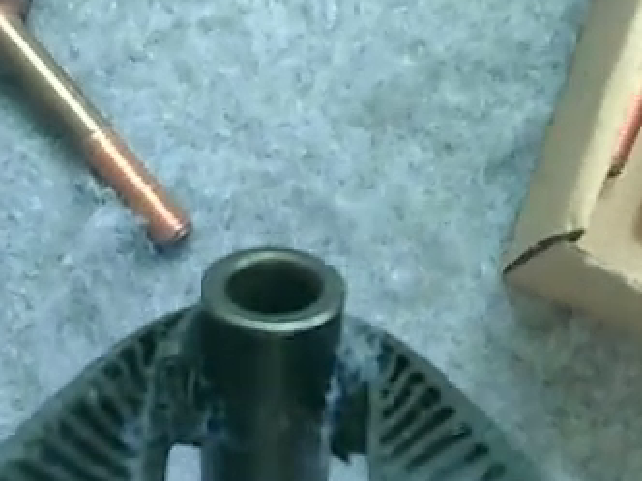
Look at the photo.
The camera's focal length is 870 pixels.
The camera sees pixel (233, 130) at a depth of 0.201 meters.
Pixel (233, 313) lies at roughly 0.111 meters from the camera.
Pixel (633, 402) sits 0.192 meters from the camera.
